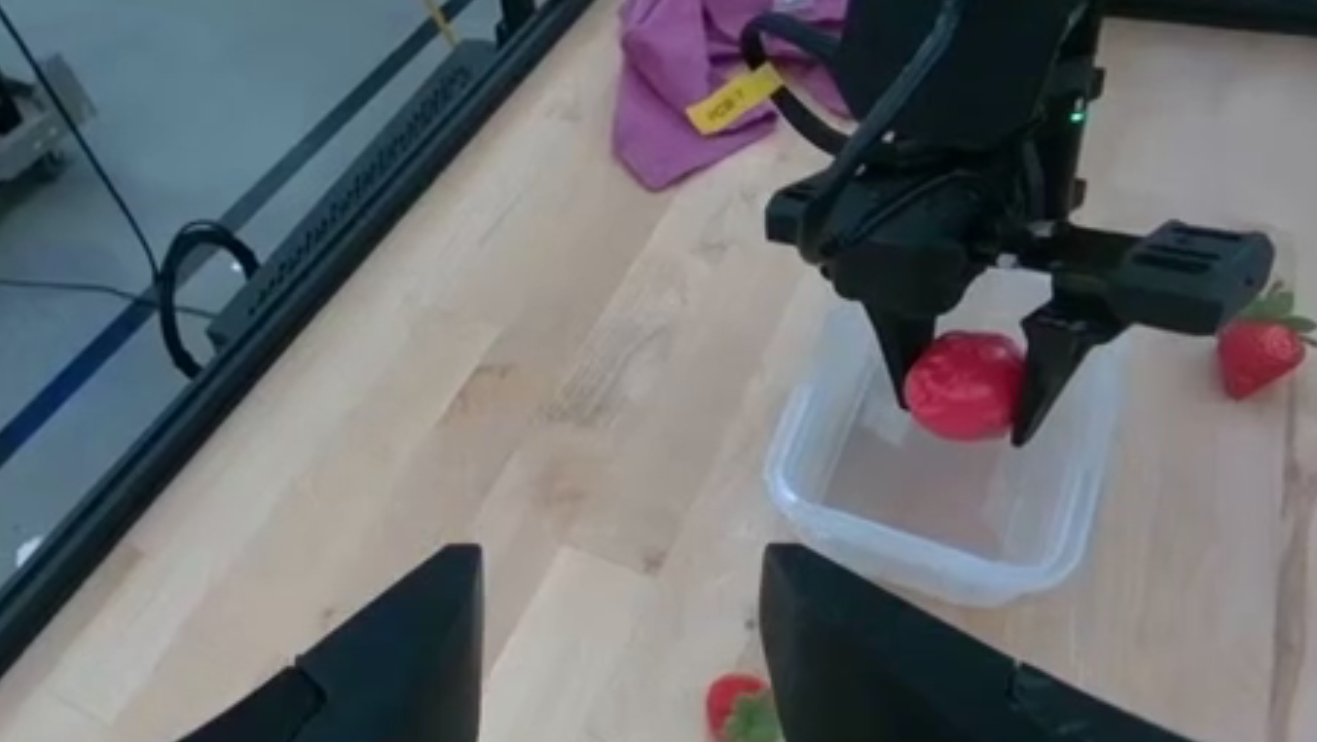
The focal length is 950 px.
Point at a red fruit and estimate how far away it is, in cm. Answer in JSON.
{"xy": [962, 387], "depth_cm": 38.0}
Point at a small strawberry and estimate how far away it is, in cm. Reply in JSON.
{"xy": [1268, 343], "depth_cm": 42.2}
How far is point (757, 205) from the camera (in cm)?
56.6
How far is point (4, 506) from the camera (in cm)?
166.4
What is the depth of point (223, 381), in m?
0.510
